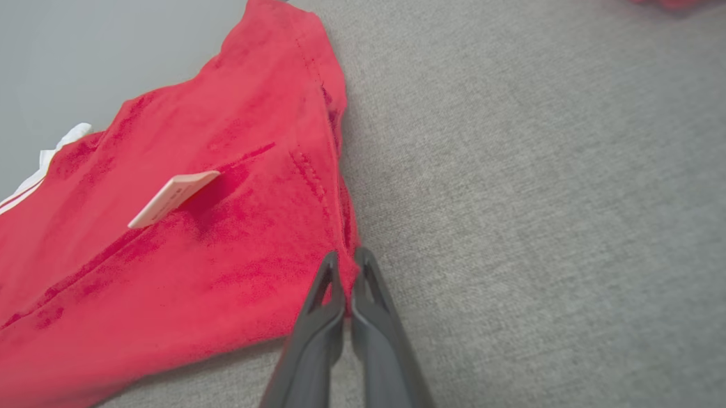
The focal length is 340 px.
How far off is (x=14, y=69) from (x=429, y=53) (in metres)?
0.749

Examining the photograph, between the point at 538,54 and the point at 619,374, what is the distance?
0.378ft

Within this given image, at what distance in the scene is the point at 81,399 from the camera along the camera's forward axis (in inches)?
5.29

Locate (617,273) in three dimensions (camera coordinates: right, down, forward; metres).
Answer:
(0.066, 0.018, 0.090)

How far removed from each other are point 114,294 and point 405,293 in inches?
5.44

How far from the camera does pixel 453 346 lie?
9.5cm

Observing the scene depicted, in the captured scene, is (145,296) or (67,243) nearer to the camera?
(145,296)

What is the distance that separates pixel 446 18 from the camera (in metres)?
0.176

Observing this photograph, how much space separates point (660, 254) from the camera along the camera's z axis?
0.089 meters

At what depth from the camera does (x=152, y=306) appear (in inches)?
5.56

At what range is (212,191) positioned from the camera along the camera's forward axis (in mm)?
155

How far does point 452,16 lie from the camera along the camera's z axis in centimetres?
17.4

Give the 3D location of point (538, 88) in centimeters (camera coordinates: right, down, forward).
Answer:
(6.4, -4.2, 13.1)

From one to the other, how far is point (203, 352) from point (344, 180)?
0.280 ft

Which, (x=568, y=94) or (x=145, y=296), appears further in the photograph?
(x=145, y=296)

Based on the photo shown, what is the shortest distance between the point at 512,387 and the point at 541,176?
0.209 feet

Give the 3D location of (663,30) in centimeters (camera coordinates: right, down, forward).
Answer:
(10.4, -6.0, 12.4)

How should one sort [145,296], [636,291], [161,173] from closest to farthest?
[636,291] < [145,296] < [161,173]

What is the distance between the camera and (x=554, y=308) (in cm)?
9.1

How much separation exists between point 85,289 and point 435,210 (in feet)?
0.562

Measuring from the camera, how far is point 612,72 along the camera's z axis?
12.3cm

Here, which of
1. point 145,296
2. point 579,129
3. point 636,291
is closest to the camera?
point 636,291

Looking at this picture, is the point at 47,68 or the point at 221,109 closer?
the point at 221,109
